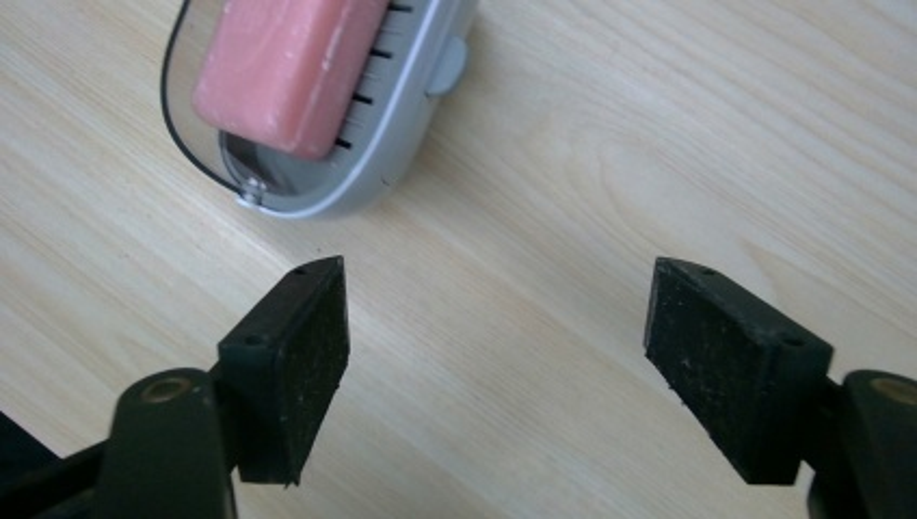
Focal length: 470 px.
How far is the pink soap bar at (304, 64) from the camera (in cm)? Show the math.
Physical span ≈ 4.8 cm
Edge pixels: (217, 33), (355, 83)
Apparent span = √((355 − 217)² + (83 − 33)²) = 147 px
Distance = focal length × physical span / apparent span = 470 × 4.8 / 147 = 15.3 cm
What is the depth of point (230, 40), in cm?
15.1
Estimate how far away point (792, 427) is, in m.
0.068
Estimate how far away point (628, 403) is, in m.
0.196
